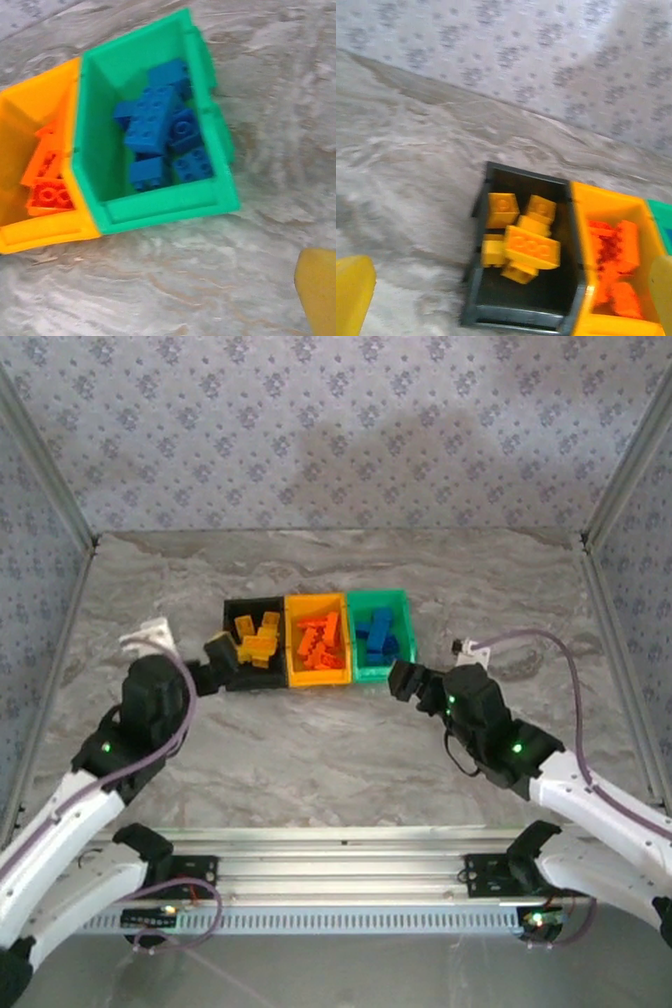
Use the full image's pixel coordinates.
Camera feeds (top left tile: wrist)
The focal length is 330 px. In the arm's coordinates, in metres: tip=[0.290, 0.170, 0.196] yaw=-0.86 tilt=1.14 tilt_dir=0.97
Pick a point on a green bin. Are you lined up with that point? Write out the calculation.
Green bin: at (163, 206)
Going straight down, the gripper lands at: (265, 330)
Error right in the picture ~ -0.048 m
Error up in the picture ~ 0.085 m
Picture right, in the arm's axes = (cos(yaw), sin(yaw)) = (cos(-0.86), sin(-0.86)) = (0.652, -0.758)
Picture up, in the arm's axes = (-sin(yaw), cos(yaw)) = (0.758, 0.652)
Move = error right * picture right + error up * picture up = -0.048 * (0.652, -0.758) + 0.085 * (0.758, 0.652) = (0.033, 0.092) m
Target = tip + move = (0.290, 0.170) + (0.033, 0.092) = (0.323, 0.262) m
Distance to move = sqrt(0.033**2 + 0.092**2) = 0.098 m
Lined up (within 0.02 m)? 0.098 >= 0.02, so no
